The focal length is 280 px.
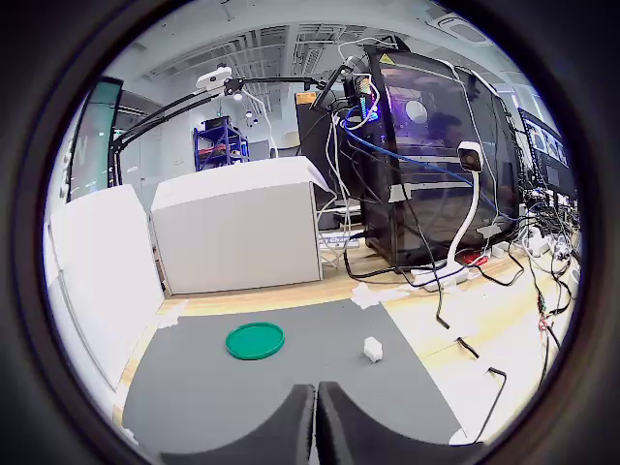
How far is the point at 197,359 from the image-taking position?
0.309 m

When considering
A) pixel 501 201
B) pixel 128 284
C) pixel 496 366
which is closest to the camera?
pixel 496 366

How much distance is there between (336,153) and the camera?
59.5 centimetres

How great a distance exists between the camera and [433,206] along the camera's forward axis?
0.496 meters

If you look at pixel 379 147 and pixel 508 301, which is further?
pixel 379 147

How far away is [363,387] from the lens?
0.247m

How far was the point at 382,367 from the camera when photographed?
0.894ft

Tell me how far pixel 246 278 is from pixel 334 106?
1.389ft

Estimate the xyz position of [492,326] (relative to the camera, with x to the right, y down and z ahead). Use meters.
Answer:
(0.257, 0.124, 0.274)

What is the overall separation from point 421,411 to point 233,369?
23.3 cm

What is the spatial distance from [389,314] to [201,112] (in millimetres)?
5185

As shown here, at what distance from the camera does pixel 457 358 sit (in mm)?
246

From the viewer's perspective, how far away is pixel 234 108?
4511 millimetres

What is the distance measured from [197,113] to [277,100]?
1603 mm

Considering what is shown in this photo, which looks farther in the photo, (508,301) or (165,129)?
(165,129)

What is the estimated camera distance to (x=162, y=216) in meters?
0.469

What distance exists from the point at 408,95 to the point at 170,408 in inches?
25.24

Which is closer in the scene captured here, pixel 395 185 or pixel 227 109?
pixel 395 185

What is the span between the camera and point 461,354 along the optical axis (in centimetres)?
25.1

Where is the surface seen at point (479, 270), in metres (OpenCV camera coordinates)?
(0.340, 0.063, 0.452)

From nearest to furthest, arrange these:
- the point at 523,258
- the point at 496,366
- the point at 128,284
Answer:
the point at 496,366, the point at 128,284, the point at 523,258

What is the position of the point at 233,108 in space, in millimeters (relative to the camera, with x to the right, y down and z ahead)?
(-1530, -2551, 4502)

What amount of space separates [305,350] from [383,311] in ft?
0.449
